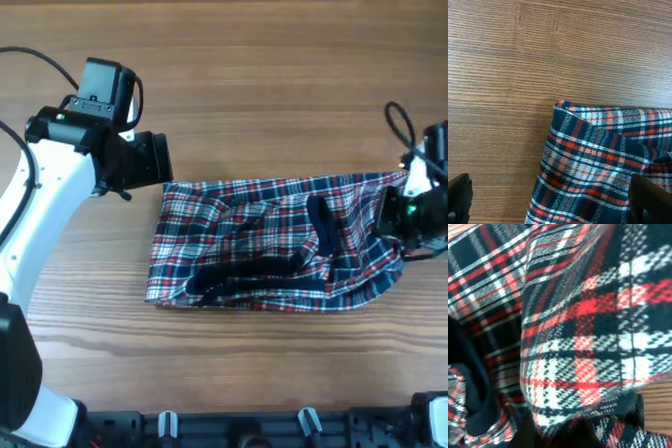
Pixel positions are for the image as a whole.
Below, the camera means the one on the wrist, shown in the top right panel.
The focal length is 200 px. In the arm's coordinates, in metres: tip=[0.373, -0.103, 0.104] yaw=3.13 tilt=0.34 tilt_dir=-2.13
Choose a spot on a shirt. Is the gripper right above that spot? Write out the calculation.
Shirt: pixel (633, 155)
Going straight down, the gripper lands at: (530, 127)
Error right in the image ≈ 0.095 m
Error up in the image ≈ -0.022 m
Image right, in the arm's axes = (cos(yaw), sin(yaw)) = (cos(3.13), sin(3.13)) = (-1.000, 0.012)
Image up, in the arm's axes = (-sin(yaw), cos(yaw)) = (-0.012, -1.000)
Move = error right · image right + error up · image up = 0.095 · (-1.000, 0.012) + (-0.022) · (-0.012, -1.000) = (-0.095, 0.023) m
Goal = tip + move = (0.373, -0.103) + (-0.095, 0.023) = (0.278, -0.080) m
Distance to move = √((-0.095)² + 0.023²) = 0.098 m
Lined up (within 0.02 m)? 0.098 ≥ 0.02, so no
